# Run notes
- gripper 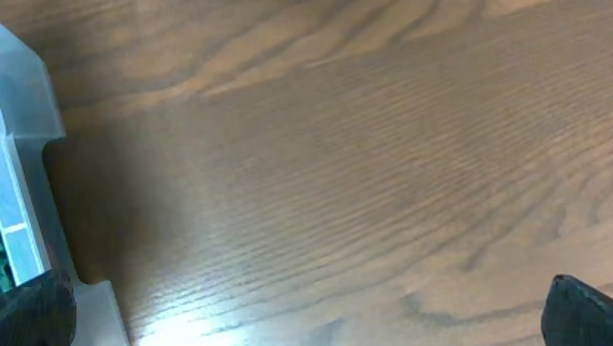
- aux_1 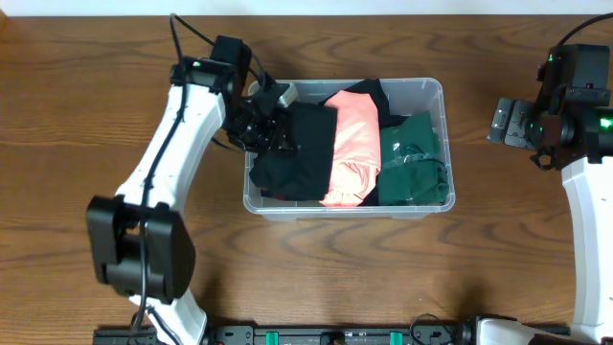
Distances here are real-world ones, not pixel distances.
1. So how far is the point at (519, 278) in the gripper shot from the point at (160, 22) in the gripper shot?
Approximately 333 mm
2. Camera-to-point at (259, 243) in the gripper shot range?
Approximately 349 mm
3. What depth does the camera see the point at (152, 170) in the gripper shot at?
Approximately 339 mm
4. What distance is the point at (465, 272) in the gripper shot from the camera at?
Approximately 369 mm
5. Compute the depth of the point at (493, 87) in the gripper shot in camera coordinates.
Approximately 370 mm
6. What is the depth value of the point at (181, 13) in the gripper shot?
Approximately 340 mm
